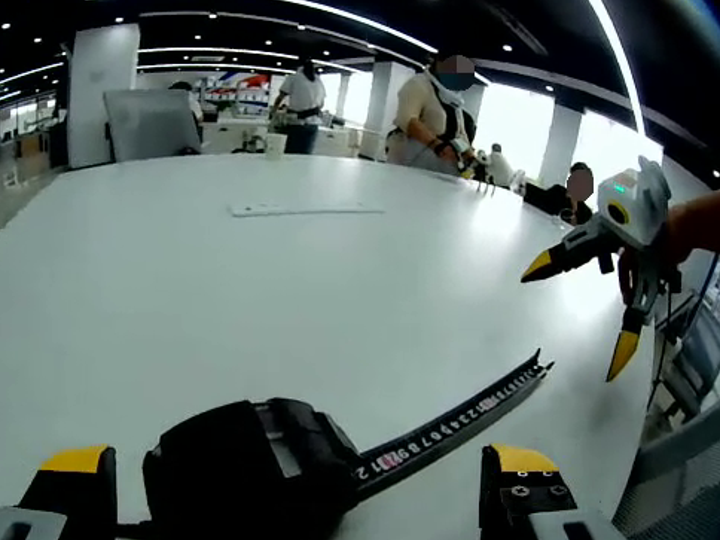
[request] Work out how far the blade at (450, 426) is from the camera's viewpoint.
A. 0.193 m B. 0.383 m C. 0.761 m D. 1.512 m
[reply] A.
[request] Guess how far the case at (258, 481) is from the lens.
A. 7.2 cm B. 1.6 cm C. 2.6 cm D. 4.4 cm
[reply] A.
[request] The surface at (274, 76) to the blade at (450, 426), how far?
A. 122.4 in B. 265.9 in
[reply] B.
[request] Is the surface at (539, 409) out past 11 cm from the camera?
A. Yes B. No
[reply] A.
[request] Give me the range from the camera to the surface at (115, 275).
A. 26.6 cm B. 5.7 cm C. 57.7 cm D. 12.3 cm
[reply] A.
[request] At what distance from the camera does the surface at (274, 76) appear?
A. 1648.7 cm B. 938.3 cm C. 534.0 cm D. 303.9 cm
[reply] C.
